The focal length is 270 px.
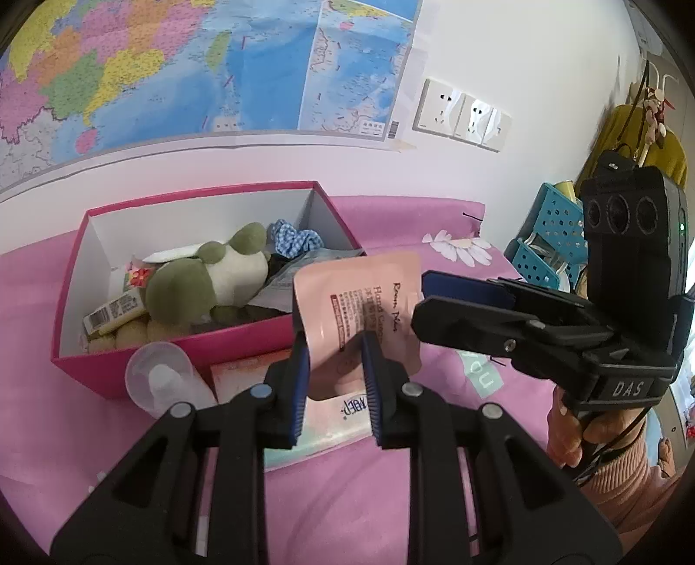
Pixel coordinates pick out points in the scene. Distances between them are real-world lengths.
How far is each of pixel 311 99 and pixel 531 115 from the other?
0.506m

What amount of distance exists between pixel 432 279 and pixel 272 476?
0.645ft

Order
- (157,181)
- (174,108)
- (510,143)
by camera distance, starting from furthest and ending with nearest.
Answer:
1. (510,143)
2. (157,181)
3. (174,108)

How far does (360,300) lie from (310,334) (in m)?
0.028

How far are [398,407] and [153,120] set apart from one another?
0.338 metres

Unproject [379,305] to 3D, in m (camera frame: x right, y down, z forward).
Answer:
(0.020, 0.015, 0.125)

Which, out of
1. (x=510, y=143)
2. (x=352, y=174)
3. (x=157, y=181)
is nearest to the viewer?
(x=157, y=181)

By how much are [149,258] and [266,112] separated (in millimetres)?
209

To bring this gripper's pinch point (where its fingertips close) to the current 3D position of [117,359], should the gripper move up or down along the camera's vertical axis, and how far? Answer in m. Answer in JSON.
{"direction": "down", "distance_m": 0.024}

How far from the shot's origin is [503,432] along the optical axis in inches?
2.08

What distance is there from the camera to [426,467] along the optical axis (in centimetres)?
4.8

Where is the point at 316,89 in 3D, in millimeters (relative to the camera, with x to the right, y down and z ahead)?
(-25, -222, 268)

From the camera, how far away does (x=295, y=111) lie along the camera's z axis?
0.279m

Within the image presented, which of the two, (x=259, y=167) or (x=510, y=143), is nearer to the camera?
(x=259, y=167)

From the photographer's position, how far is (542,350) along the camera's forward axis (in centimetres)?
6.8

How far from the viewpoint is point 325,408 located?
0.172 m

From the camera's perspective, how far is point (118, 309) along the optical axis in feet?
0.569

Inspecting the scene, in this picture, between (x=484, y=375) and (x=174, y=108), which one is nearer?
(x=174, y=108)

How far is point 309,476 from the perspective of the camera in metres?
0.175

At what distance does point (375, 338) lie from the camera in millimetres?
113

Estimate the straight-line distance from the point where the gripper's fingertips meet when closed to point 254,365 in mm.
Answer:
91

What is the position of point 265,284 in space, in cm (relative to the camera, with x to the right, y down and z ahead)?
(-6.7, 1.1, 24.3)

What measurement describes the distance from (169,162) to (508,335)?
35.3 cm

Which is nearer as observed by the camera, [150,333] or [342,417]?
[342,417]

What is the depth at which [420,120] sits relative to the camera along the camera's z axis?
1.130 ft

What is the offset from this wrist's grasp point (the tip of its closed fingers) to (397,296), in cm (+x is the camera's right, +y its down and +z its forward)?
(3.0, -2.3, 0.0)

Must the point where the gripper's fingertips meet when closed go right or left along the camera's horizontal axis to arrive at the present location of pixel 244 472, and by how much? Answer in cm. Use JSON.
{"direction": "left", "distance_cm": 2.1}
